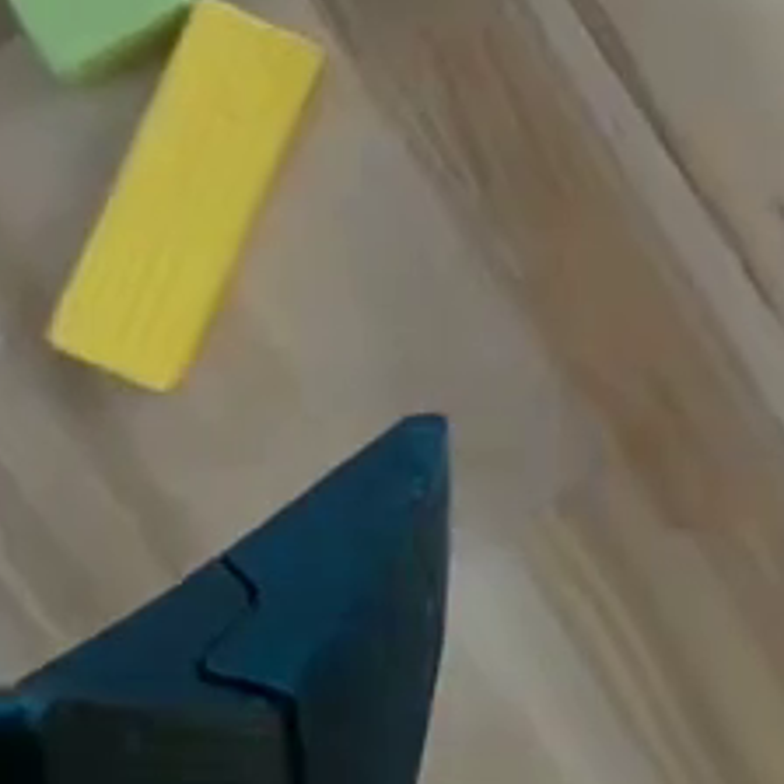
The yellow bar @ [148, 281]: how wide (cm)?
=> 2.6
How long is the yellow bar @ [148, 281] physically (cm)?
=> 7.2
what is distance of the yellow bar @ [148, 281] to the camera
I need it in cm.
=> 21.6
